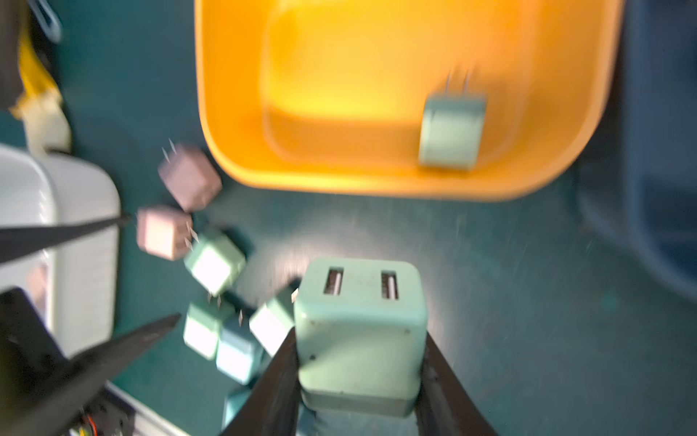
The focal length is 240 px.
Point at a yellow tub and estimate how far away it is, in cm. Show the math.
Location: (340, 187)
Edge pixels: (198, 100), (606, 100)
Size in the image = 606 − 198 = 408 px
Actual size ≈ 24.9 cm
Distance from the camera = focal length × actual size ÷ size in the image = 240 × 24.9 ÷ 408 = 14.6 cm
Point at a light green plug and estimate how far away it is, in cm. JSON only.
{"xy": [360, 329], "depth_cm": 7.3}
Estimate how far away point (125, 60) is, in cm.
27.7
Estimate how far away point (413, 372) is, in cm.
7.7
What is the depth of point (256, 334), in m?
0.237
